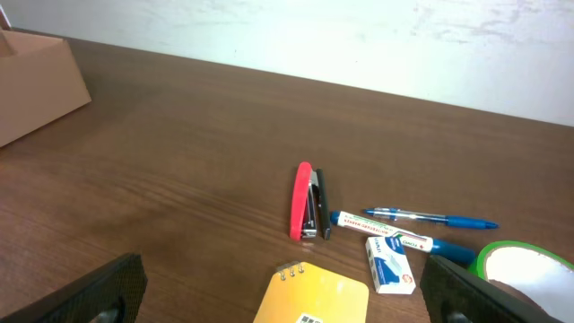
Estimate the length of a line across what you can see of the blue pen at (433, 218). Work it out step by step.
Physical span ~ 14.5 cm
Endpoints: (362, 210), (498, 226)
Span in the image = sqrt((498 - 362)**2 + (226 - 210)**2) = 137 px
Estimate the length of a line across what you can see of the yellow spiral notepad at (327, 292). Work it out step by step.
Physical span ~ 8.5 cm
Endpoints: (265, 292), (369, 292)
Span in the image = 369 - 265 = 104 px
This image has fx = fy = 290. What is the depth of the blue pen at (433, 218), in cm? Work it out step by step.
Distance from the camera = focal length * physical span / span in the image = 290 * 14.5 / 137 = 30.7 cm
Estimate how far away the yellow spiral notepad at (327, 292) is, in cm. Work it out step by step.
Distance from the camera = focal length * physical span / span in the image = 290 * 8.5 / 104 = 23.7 cm
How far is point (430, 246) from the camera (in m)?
0.280
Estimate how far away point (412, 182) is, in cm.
37.1
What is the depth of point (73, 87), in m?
0.459
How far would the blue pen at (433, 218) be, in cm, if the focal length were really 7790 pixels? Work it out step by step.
Distance from the camera = focal length * physical span / span in the image = 7790 * 14.5 / 137 = 824.5 cm
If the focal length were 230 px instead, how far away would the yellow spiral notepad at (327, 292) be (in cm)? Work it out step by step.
Distance from the camera = focal length * physical span / span in the image = 230 * 8.5 / 104 = 18.8 cm
